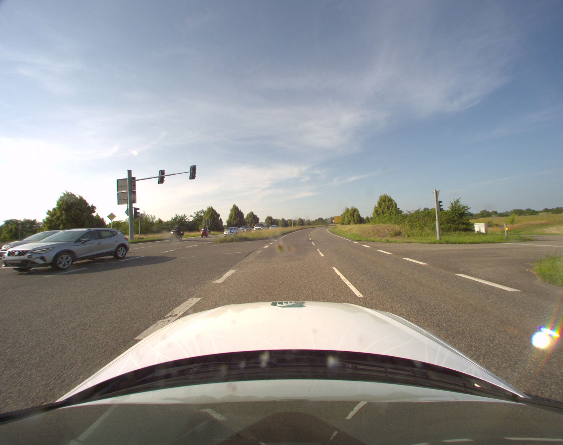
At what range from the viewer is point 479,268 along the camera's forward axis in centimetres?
708

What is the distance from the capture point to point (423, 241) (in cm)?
1638

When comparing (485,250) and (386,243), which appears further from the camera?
(386,243)

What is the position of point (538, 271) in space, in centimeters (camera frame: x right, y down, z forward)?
(686, 134, 570)

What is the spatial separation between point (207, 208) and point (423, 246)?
56897mm

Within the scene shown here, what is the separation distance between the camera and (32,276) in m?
7.03

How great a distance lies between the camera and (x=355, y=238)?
832 inches

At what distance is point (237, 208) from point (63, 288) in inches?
2827

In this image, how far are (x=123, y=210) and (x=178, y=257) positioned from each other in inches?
668

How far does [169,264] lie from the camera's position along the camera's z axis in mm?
8749

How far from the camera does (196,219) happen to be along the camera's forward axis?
72.2 meters

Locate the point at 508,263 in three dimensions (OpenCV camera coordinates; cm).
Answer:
(803, 150, 758)

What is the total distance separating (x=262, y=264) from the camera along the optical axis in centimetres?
842

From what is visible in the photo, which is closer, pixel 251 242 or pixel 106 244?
pixel 106 244

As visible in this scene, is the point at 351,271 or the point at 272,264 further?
the point at 272,264

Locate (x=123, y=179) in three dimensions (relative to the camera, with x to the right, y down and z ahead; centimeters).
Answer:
(-1684, -428, 2196)

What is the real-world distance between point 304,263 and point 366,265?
91.4 inches

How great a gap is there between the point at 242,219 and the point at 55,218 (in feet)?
162

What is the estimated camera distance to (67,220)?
96.7 ft

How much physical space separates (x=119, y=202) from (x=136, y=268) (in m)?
19.0

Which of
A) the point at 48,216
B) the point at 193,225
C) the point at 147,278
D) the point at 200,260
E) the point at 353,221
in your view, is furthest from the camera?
the point at 193,225

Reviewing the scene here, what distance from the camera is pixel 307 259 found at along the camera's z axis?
9.46 meters

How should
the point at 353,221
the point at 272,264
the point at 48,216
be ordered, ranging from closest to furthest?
1. the point at 272,264
2. the point at 48,216
3. the point at 353,221
